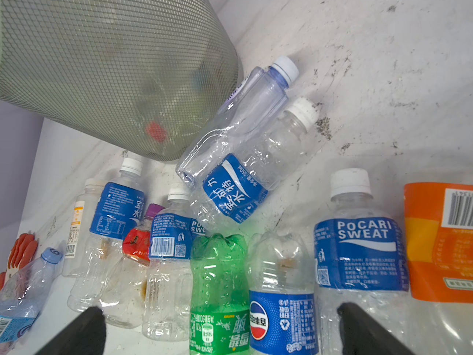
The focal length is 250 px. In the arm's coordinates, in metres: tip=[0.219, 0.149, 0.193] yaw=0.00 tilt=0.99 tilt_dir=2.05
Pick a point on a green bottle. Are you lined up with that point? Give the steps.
Green bottle: at (219, 306)
Going straight down, the gripper lands at: (313, 294)
Offset right in the picture ≈ -0.082 m
Offset up in the picture ≈ -0.010 m
Picture right, in the arm's axes = (cos(yaw), sin(yaw)) = (cos(0.00), sin(0.00)) = (1.000, 0.000)
Picture up, in the arm's axes = (-sin(yaw), cos(yaw)) = (0.000, 1.000)
Move = offset right * picture right + offset up * picture up = -0.082 * (1.000, 0.000) + (-0.010) * (0.000, 1.000) = (-0.082, -0.010) m
Goal = tip + move = (0.219, 0.149) + (-0.082, -0.010) = (0.137, 0.139) m
Distance to move = sqrt((-0.082)^2 + (-0.010)^2) = 0.083 m
Lined up (within 0.02 m)? 0.083 >= 0.02, so no
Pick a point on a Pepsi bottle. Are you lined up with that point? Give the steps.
Pepsi bottle: at (284, 320)
Going straight down, the gripper lands at: (313, 294)
Offset right in the picture ≈ -0.021 m
Offset up in the picture ≈ -0.017 m
Picture right, in the arm's axes = (cos(yaw), sin(yaw)) = (cos(0.00), sin(0.00)) = (1.000, 0.000)
Picture up, in the arm's axes = (-sin(yaw), cos(yaw)) = (0.000, 1.000)
Move = offset right * picture right + offset up * picture up = -0.021 * (1.000, 0.000) + (-0.017) * (0.000, 1.000) = (-0.021, -0.017) m
Goal = tip + move = (0.219, 0.149) + (-0.021, -0.017) = (0.198, 0.132) m
Distance to move = sqrt((-0.021)^2 + (-0.017)^2) = 0.027 m
Lined up (within 0.02 m)? 0.027 >= 0.02, so no
